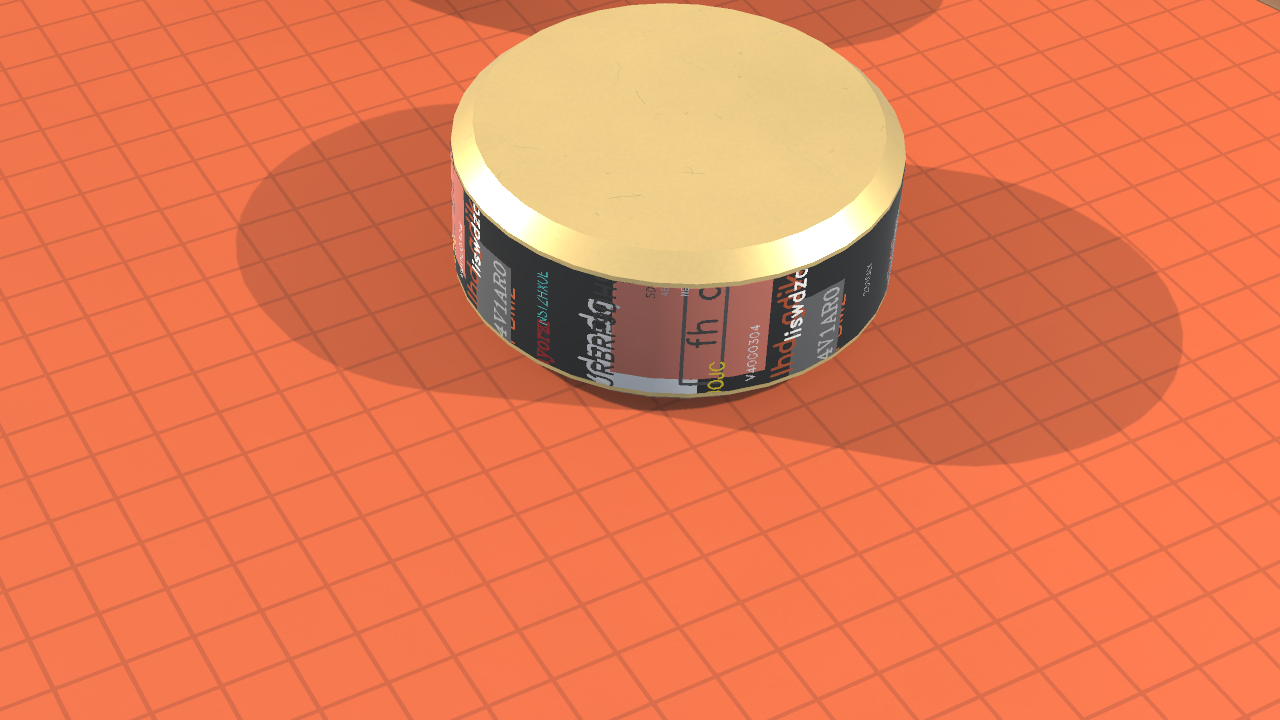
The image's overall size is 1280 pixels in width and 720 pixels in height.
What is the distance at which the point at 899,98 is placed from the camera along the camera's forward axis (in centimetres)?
50.8

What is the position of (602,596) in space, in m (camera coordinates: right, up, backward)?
(-0.006, -0.040, -0.399)

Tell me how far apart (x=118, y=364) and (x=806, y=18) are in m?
0.18

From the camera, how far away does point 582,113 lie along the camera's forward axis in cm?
44.1

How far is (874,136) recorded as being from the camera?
439 mm

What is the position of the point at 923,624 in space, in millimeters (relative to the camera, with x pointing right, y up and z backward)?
(47, -44, -397)

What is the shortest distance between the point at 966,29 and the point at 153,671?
0.24 meters

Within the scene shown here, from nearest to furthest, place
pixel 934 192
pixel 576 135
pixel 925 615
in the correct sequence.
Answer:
pixel 925 615 < pixel 576 135 < pixel 934 192

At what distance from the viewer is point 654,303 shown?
1.363 ft

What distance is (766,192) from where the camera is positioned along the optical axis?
0.43 m

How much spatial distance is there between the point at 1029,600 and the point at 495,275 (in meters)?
0.11

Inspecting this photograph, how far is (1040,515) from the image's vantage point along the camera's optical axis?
417 millimetres

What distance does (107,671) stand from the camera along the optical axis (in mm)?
384

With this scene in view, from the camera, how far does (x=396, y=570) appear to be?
1.320 ft

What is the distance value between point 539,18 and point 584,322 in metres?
0.12

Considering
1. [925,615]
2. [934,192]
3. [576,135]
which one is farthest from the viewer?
[934,192]

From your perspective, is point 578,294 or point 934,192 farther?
point 934,192

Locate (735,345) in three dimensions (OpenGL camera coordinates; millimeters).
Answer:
(17, 3, -423)

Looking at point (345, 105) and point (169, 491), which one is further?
point (345, 105)

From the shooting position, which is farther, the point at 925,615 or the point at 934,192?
the point at 934,192

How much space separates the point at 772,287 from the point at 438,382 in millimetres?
66

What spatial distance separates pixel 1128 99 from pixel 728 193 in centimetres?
12.6

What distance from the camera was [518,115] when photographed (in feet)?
1.44
